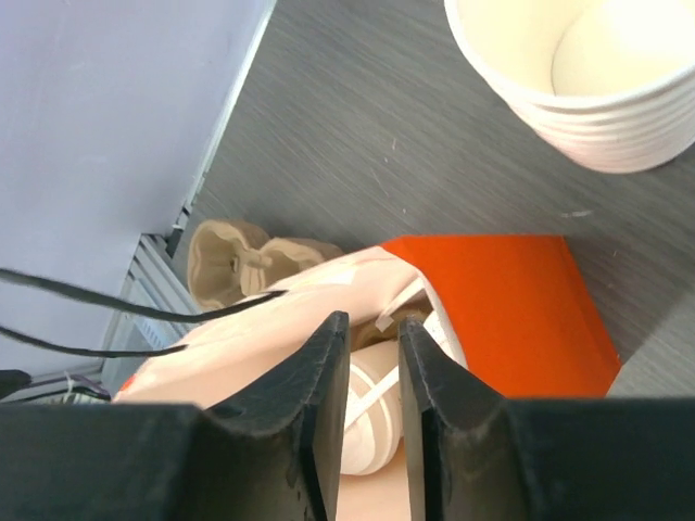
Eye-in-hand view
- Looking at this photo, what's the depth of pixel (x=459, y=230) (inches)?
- 16.6 in or so.
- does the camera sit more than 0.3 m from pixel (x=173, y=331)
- Yes.
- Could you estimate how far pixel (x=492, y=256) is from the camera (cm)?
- Its depth is about 22.9 cm.
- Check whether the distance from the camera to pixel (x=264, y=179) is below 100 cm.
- Yes.
